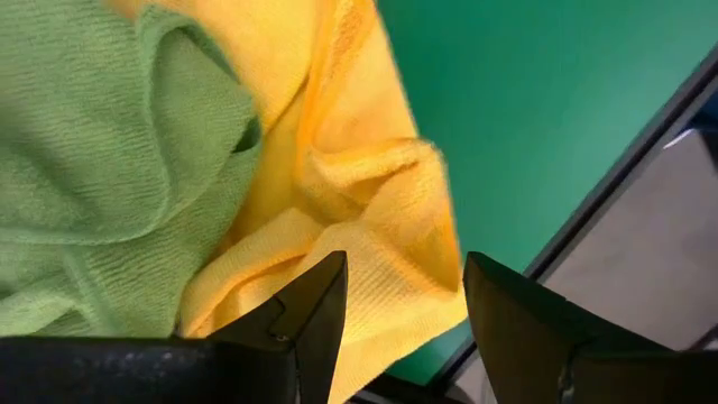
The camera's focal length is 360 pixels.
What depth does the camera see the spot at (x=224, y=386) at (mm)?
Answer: ~36 millimetres
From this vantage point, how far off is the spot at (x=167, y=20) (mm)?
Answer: ~121 millimetres
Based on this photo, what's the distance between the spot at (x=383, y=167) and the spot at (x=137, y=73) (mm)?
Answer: ~91 millimetres
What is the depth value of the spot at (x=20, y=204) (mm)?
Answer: ~113 millimetres
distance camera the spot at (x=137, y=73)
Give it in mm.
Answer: ~123 millimetres
